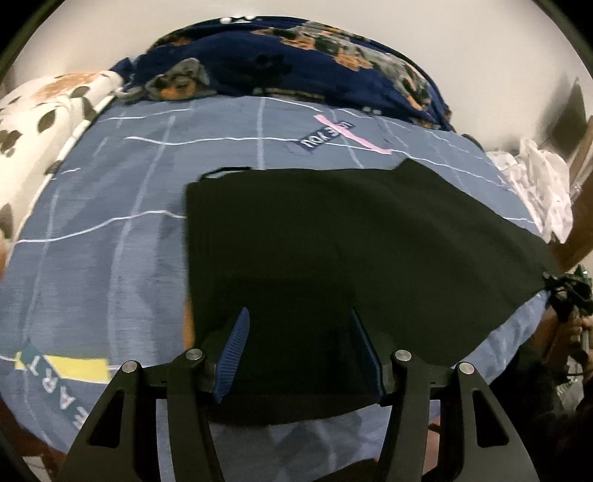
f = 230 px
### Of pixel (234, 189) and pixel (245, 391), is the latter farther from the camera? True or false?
false

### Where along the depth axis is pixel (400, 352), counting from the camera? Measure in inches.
2.9

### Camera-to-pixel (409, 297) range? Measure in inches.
6.2

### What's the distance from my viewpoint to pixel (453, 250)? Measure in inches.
7.6

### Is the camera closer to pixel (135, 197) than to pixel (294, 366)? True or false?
false

